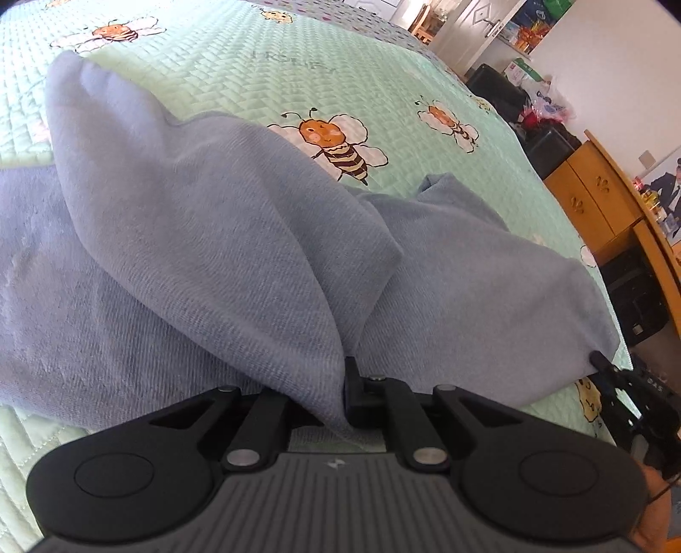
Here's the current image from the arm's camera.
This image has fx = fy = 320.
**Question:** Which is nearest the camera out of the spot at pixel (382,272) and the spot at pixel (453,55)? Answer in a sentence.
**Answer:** When the spot at pixel (382,272) and the spot at pixel (453,55) are compared by distance to the camera, the closer is the spot at pixel (382,272).

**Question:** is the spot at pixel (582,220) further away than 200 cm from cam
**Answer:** no

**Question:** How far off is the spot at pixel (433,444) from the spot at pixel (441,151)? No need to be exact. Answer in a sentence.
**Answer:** The direct distance between the spot at pixel (441,151) and the spot at pixel (433,444) works out to 41 cm.

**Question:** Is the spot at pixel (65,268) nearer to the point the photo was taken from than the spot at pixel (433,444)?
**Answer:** no

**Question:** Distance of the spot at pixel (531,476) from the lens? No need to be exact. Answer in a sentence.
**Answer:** From the viewpoint of this photo, the spot at pixel (531,476) is 5 cm away.

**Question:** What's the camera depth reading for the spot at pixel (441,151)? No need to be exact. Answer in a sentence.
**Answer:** In this image, the depth of the spot at pixel (441,151) is roughly 39 cm.

